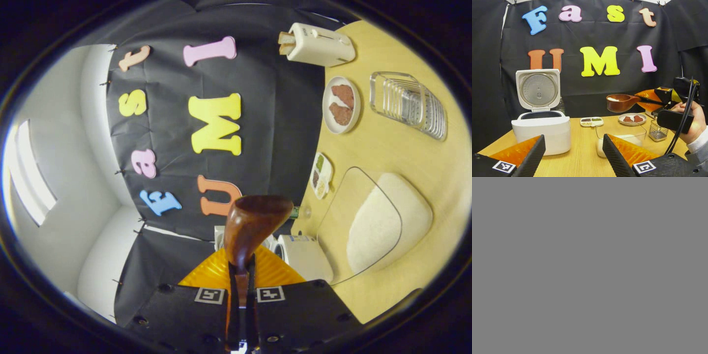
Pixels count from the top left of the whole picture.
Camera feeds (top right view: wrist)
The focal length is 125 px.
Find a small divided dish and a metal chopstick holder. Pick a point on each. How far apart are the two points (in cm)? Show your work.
Small divided dish: pixel (591, 121), depth ≈ 78.0 cm
Metal chopstick holder: pixel (658, 131), depth ≈ 46.0 cm
Offset in the image plane ≈ 29.3 cm
Depth offset = 78.0 - 46.0 = 32.0 cm
Distance = √(offset in the image plane² + depth offset²) = √(29.3² + 32.0²) = 43.4 cm
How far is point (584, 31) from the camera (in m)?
1.03
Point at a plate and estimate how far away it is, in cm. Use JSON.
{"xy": [632, 119], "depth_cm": 73.2}
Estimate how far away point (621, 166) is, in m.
0.08
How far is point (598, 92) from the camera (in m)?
1.03
